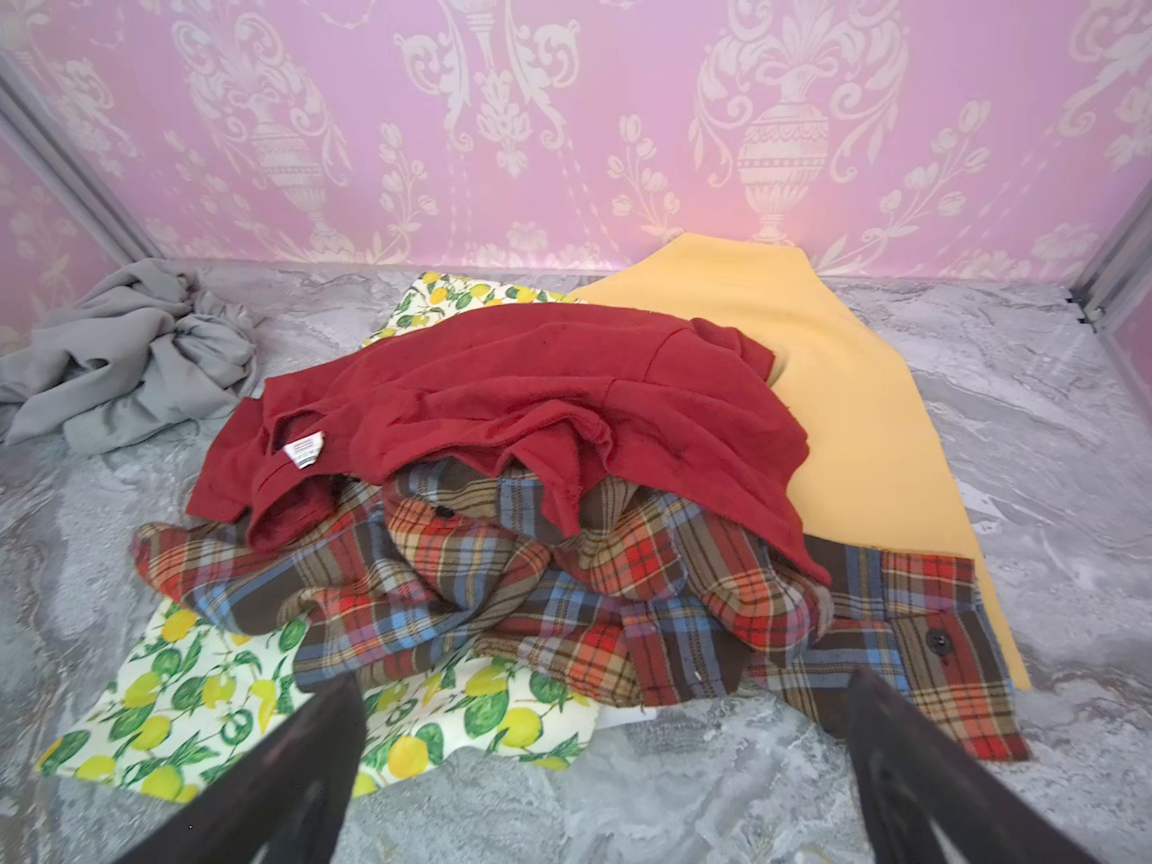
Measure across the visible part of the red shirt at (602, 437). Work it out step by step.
True size: about 48.6 cm
Endpoints: (232, 416), (807, 449)
Apparent size = sqrt((807 - 232)^2 + (449 - 416)^2) = 576 px
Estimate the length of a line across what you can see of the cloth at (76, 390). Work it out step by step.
True size: about 13.4 cm
Endpoints: (52, 312), (96, 452)
Apparent size = sqrt((96 - 52)^2 + (452 - 312)^2) = 147 px
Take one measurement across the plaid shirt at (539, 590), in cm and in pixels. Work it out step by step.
True size: about 57.5 cm
Endpoints: (133, 549), (992, 637)
Apparent size = sqrt((992 - 133)^2 + (637 - 549)^2) = 863 px
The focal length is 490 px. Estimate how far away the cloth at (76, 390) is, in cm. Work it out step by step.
Distance = focal length * true size / apparent size = 490 * 13.4 / 147 = 44.7 cm
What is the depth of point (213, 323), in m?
0.499
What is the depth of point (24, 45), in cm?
53.5
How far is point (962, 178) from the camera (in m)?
0.449
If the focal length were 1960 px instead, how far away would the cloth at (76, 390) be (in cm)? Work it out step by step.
Distance = focal length * true size / apparent size = 1960 * 13.4 / 147 = 178.7 cm
